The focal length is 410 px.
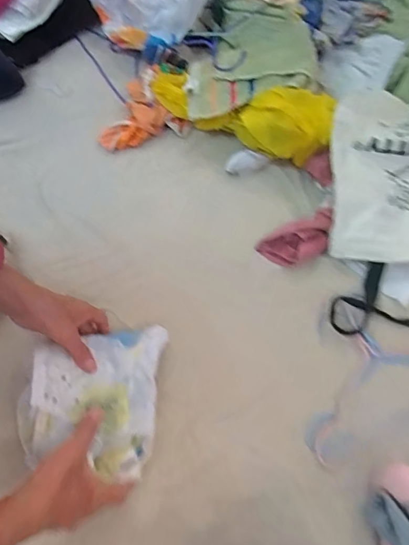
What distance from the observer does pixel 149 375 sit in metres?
0.517

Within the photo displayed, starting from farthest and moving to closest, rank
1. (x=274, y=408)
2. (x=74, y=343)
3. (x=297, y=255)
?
(x=297, y=255) → (x=274, y=408) → (x=74, y=343)

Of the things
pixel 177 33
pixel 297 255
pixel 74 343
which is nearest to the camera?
pixel 74 343

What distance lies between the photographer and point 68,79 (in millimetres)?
759

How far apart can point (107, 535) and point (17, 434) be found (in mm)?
153

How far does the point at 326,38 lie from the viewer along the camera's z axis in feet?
2.378

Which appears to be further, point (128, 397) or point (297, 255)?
point (297, 255)

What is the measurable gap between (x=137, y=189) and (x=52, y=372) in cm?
32.5

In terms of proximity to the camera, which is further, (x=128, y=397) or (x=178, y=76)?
(x=178, y=76)

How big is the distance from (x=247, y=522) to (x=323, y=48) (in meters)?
0.752

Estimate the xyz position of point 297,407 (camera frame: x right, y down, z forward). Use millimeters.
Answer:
(120, 174, 575)

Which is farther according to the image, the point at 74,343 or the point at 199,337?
the point at 199,337

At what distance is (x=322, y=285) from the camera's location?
63.5 centimetres

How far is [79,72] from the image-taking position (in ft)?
2.552

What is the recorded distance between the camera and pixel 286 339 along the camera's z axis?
0.613m

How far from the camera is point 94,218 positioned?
0.650m

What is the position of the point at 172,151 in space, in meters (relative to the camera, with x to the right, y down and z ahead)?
(-0.058, -0.219, 0.706)

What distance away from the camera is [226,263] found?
649 millimetres

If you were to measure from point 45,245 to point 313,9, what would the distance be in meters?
0.661

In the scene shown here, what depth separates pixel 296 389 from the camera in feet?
1.926

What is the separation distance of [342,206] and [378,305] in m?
0.156

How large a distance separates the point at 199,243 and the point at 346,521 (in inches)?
15.56

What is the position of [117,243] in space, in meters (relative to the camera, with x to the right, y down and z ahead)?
(-0.139, -0.048, 0.640)
